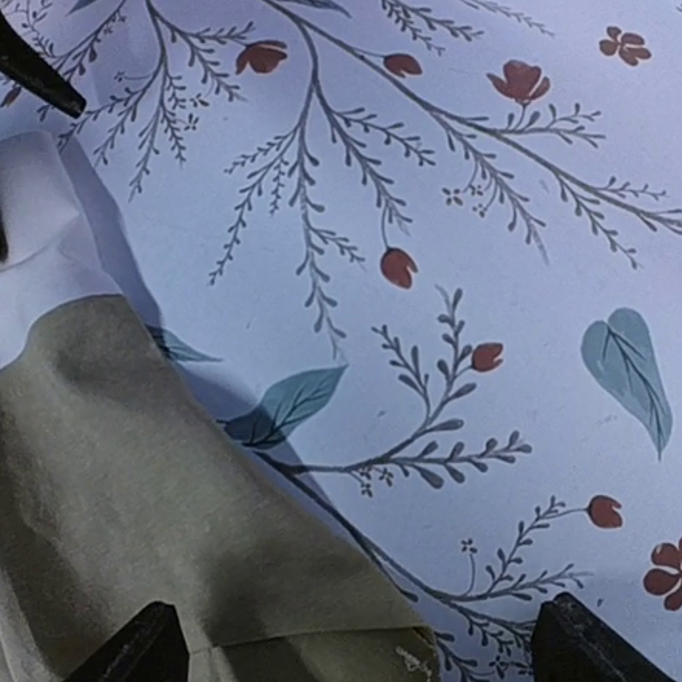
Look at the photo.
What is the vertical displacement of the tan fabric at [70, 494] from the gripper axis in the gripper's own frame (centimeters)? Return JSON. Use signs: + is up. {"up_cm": 1.1}
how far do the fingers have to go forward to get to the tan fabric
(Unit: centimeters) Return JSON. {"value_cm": 2.5}
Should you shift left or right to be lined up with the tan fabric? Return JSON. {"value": "left"}
